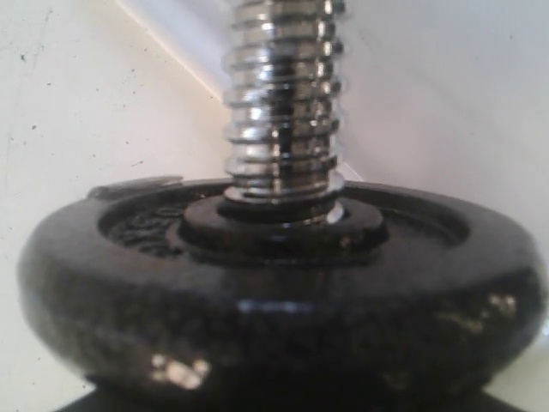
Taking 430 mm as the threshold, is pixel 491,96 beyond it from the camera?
No.
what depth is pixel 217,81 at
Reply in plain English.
The depth at pixel 217,81 is 169 mm.
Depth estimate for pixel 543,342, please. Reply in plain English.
In camera coordinates, pixel 543,342 has a depth of 178 mm.
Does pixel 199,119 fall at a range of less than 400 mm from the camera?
Yes.
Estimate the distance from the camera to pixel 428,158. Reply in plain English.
Pixel 428,158 sits 179 mm from the camera.
